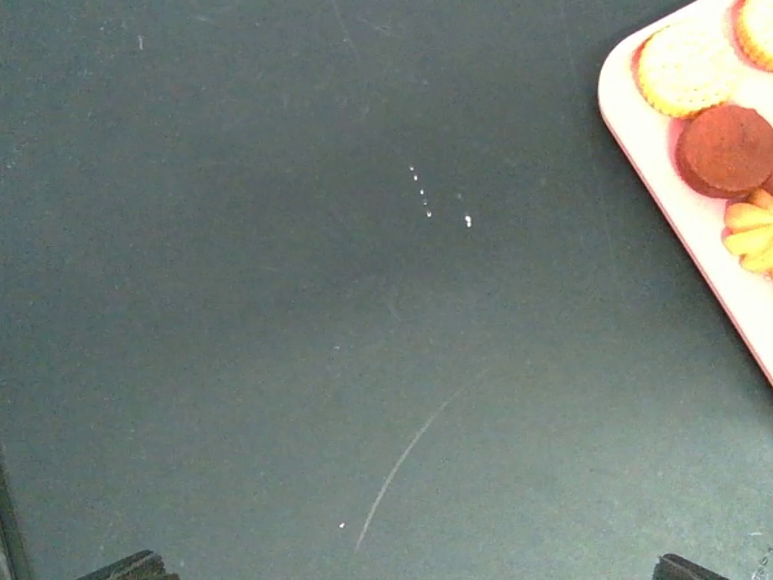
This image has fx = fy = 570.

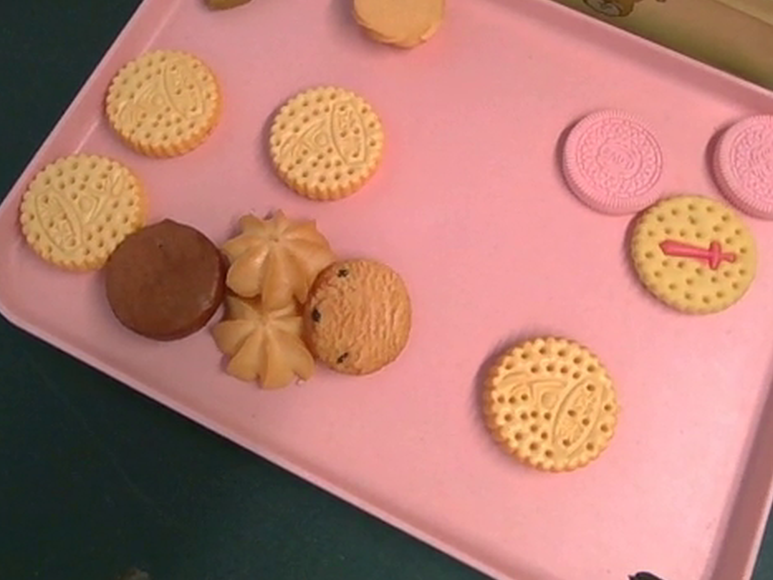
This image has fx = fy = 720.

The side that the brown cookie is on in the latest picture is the left.
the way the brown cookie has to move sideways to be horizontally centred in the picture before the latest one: left.
